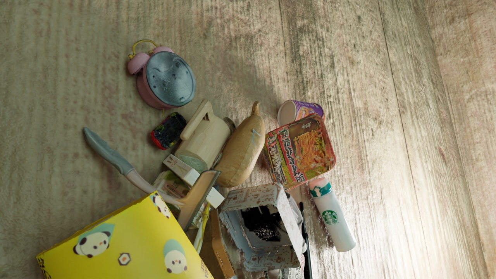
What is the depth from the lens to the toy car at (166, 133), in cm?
73.5
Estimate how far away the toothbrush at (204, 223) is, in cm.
68.5
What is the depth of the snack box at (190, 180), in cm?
67.3
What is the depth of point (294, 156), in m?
0.894
